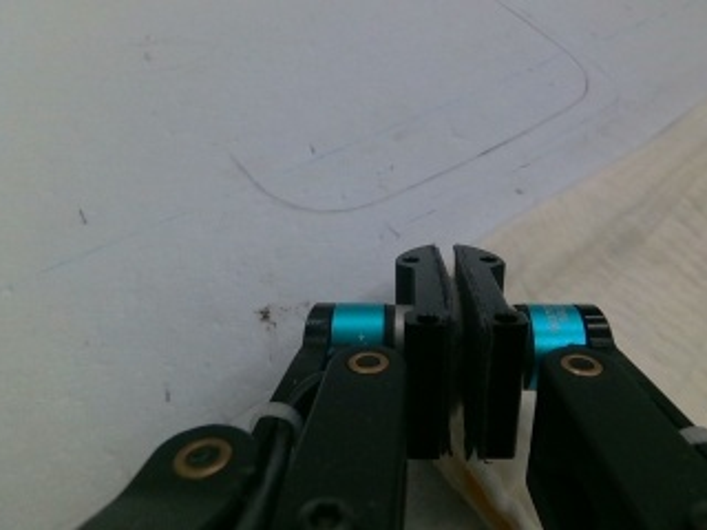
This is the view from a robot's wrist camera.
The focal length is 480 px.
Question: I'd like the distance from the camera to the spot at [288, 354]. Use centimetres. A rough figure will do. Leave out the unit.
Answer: 11

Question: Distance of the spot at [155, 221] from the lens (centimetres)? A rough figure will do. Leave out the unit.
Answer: 13

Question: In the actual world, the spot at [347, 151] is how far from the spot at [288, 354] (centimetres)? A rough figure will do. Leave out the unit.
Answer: 7

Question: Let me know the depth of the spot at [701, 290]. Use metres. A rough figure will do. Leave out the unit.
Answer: 0.13

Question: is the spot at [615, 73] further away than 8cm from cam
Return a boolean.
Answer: True

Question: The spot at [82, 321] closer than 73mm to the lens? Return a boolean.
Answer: False

